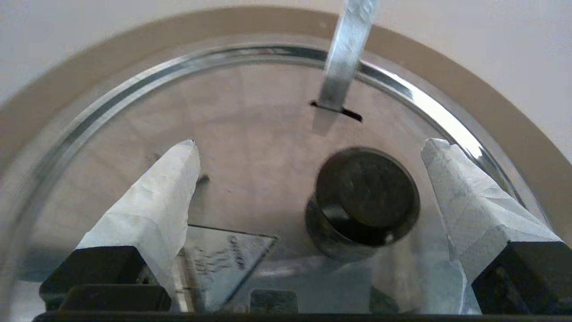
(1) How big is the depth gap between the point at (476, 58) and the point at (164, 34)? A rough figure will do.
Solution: around 3 centimetres
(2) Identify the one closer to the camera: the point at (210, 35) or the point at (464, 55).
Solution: the point at (210, 35)
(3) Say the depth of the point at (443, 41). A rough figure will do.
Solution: around 22 centimetres
